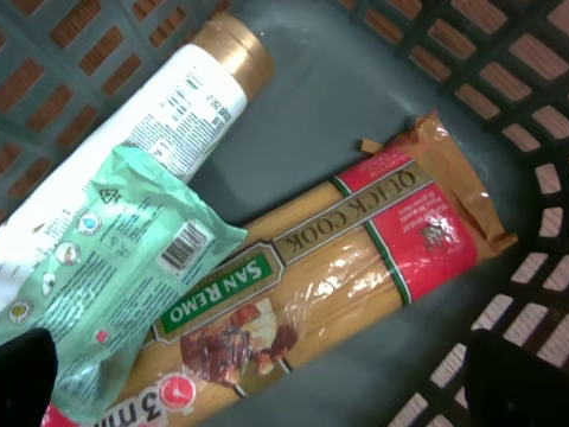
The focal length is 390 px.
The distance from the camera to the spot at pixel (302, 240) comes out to 21 centimetres.
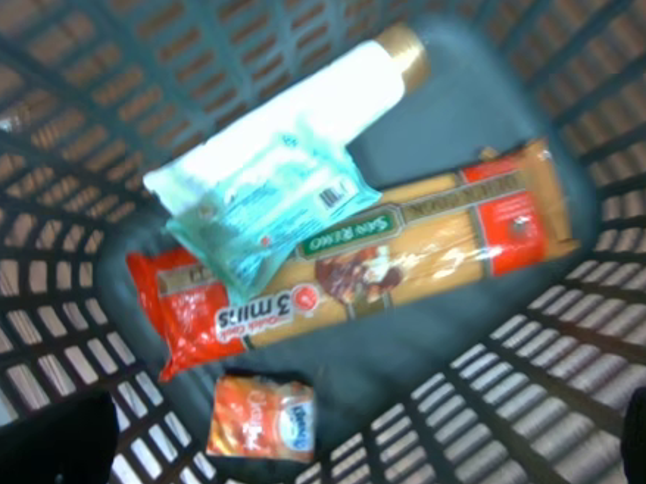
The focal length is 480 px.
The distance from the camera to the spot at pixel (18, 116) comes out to 21 centimetres.
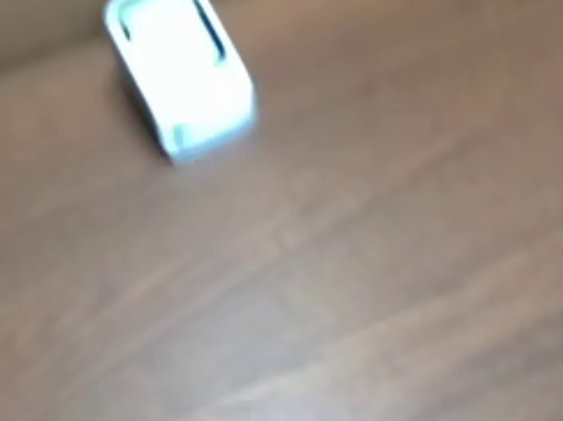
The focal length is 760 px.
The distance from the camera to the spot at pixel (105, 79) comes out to 70 centimetres.
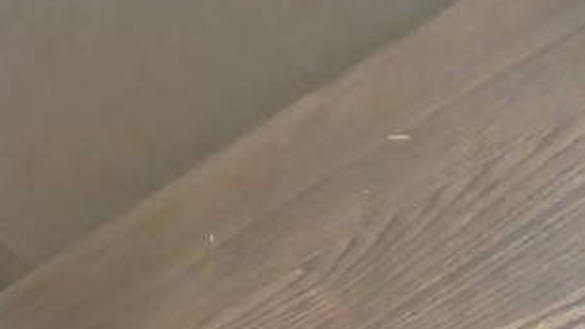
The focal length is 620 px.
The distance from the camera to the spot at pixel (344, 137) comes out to 50 centimetres.
